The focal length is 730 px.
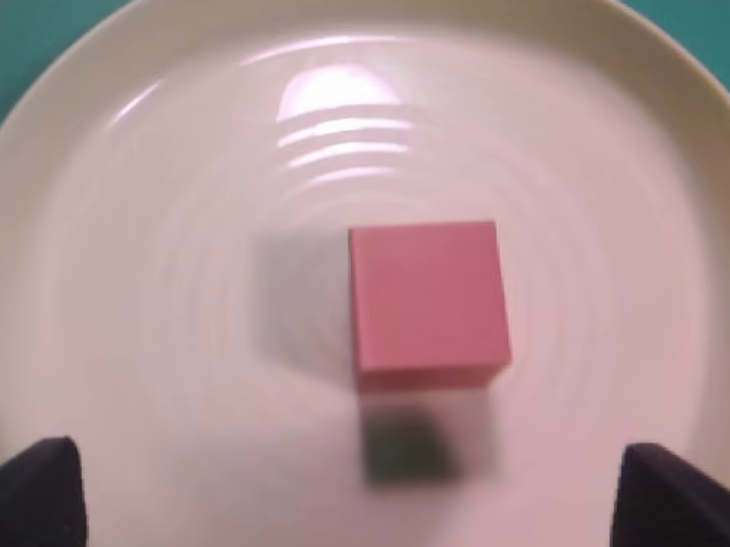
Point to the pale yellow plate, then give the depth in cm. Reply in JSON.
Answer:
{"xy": [95, 241], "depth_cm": 22.5}

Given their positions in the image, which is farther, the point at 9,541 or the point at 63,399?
the point at 63,399

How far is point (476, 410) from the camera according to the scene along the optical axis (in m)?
0.211

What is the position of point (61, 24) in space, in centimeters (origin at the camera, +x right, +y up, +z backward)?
(-10.3, 8.5, -24.9)

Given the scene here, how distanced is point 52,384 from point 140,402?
0.025 meters

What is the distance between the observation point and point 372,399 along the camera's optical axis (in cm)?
21.2

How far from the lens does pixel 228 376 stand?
8.42 inches

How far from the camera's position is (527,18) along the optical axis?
0.244m

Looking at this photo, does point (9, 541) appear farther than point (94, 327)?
No

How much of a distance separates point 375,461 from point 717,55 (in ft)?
0.591

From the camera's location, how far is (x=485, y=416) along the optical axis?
0.689ft

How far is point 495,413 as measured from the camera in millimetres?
210

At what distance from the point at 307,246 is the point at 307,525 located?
82 mm

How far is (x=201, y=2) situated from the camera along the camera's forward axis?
235 millimetres

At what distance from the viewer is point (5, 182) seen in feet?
0.720

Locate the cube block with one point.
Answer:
[427,306]

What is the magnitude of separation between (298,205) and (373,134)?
0.035 metres

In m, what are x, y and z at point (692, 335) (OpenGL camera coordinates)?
(0.097, -0.018, -0.220)
